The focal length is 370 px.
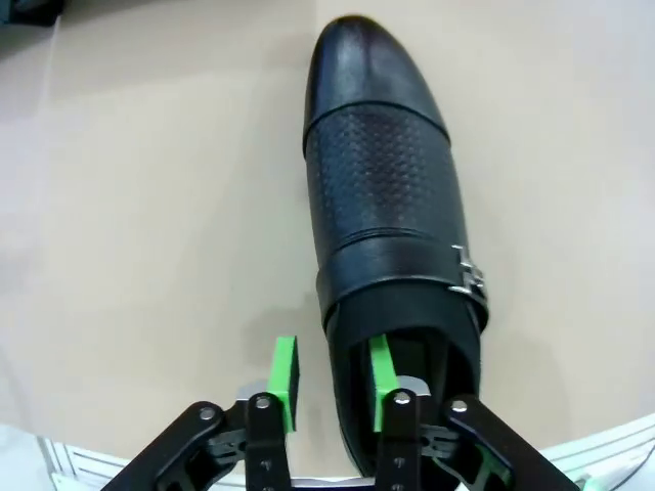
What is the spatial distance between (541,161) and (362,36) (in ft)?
0.473

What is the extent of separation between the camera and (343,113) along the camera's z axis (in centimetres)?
17.9

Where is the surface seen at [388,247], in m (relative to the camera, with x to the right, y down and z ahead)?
(0.025, -0.003, 0.151)

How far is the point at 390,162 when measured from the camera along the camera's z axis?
16.8cm

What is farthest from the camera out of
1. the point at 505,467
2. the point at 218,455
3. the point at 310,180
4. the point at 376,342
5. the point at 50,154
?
the point at 50,154

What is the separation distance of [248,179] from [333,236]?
0.295 ft

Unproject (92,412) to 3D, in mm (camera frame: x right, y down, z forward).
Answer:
(-197, 133, 247)

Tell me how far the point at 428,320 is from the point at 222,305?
0.147 m

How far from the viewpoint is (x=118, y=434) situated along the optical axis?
248 mm

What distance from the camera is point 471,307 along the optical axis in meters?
0.144

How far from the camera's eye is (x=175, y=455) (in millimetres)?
83

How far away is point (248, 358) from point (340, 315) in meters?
0.121

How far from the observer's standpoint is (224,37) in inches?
8.50

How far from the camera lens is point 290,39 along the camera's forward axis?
0.215 metres

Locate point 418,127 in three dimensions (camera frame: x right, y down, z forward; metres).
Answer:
(0.046, -0.064, 0.179)

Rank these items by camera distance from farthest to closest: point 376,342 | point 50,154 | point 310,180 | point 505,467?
point 50,154
point 310,180
point 376,342
point 505,467

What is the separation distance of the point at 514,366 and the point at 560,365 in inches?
1.69

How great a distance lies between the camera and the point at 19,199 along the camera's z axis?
0.231m

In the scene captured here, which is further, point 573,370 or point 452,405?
point 573,370

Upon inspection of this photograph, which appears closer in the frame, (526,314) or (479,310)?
(479,310)

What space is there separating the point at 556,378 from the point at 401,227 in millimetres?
195

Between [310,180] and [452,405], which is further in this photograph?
[310,180]

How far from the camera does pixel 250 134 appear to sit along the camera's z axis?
0.732 feet
